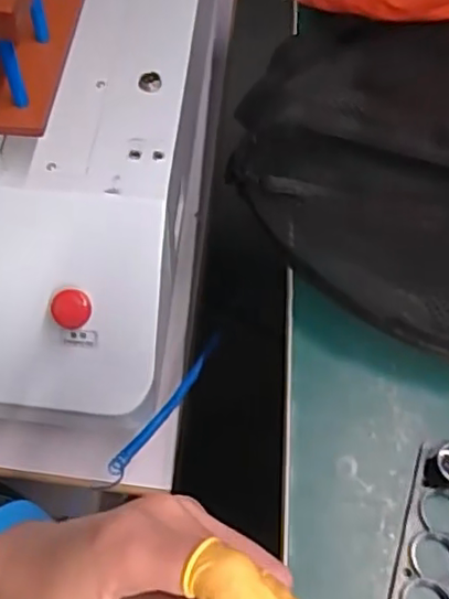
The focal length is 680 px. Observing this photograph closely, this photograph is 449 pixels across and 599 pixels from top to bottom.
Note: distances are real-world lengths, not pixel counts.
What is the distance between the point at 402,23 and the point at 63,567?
0.424 metres

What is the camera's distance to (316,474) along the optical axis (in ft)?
1.244

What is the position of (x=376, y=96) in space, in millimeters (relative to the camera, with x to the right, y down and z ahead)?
(95, -129, 448)

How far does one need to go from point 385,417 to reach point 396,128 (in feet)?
0.602

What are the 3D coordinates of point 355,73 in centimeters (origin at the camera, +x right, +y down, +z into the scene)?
(8.4, -14.9, 46.1)

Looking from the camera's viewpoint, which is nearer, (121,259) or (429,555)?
(429,555)

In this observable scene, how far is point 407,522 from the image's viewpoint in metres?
0.366

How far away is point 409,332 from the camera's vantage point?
1.279 ft

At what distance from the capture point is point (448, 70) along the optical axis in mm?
445

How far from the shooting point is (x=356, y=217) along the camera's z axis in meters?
0.445

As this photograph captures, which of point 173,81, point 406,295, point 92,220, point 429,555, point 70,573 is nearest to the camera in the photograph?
point 70,573

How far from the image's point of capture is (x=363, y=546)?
0.359 m

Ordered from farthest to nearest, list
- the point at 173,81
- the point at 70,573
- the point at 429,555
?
the point at 173,81 > the point at 429,555 > the point at 70,573

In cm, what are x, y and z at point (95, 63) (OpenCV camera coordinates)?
(-10.6, -19.3, 54.5)

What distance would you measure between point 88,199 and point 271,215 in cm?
13.6

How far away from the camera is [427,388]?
40.4 centimetres

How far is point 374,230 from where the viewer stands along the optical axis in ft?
1.453

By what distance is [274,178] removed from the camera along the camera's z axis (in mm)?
458

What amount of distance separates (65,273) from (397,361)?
9.36 inches

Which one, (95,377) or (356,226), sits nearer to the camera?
(356,226)

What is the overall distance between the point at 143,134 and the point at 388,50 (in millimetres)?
178

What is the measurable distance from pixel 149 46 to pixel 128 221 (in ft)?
0.560
